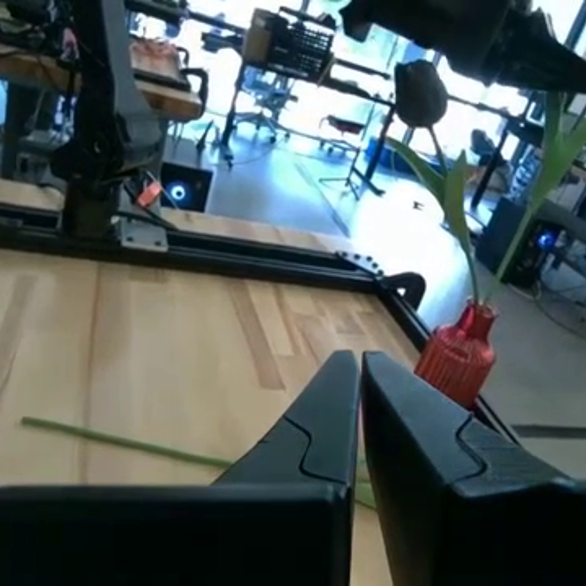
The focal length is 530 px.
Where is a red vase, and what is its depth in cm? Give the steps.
Pixel: (458, 358)
Edge pixels: (431, 336), (492, 364)
Apparent size = √((492 - 431)² + (364 - 336)²) = 67 px
Physical size ≈ 5.7 cm
Distance from the camera = focal length · physical size / apparent size = 530 · 5.7 / 67 = 45.1 cm
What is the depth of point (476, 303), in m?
0.46
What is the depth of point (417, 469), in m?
0.07
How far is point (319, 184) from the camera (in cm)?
424.5
